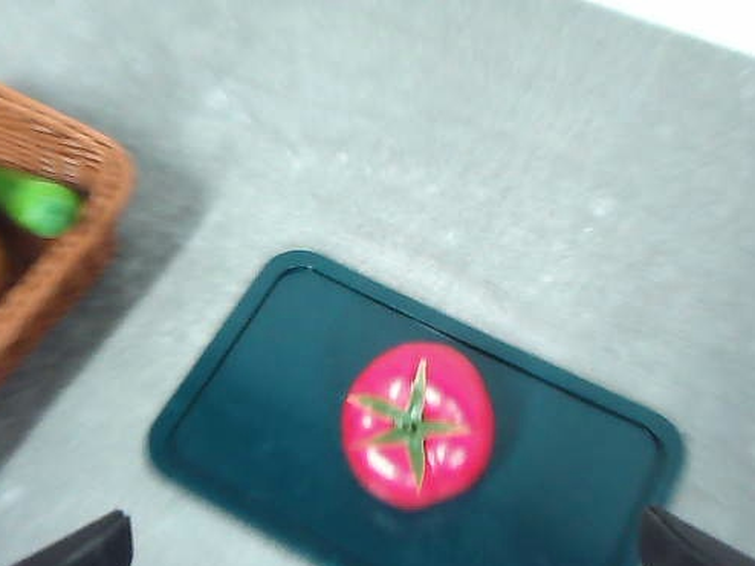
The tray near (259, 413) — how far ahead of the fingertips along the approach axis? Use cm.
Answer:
25.1
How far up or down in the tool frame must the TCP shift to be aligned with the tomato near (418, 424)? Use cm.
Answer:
down 6.7
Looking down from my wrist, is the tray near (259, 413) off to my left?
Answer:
Yep.
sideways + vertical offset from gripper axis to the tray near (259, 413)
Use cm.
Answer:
left 7.2, down 9.5
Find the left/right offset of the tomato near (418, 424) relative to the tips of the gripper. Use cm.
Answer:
right 1.4
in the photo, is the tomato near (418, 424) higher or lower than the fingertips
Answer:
Higher.
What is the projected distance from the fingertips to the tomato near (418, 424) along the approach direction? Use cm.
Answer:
17.9
